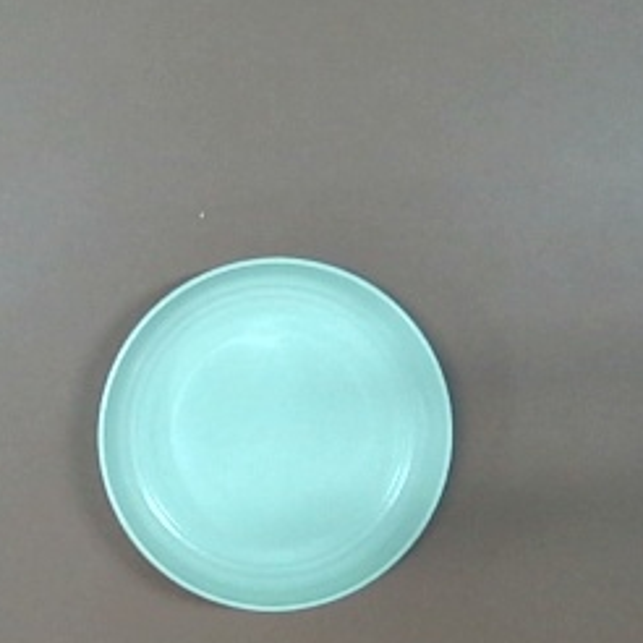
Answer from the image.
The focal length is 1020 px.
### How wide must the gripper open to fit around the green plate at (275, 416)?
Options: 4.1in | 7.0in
7.0in

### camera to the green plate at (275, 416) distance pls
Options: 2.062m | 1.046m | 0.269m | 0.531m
0.531m

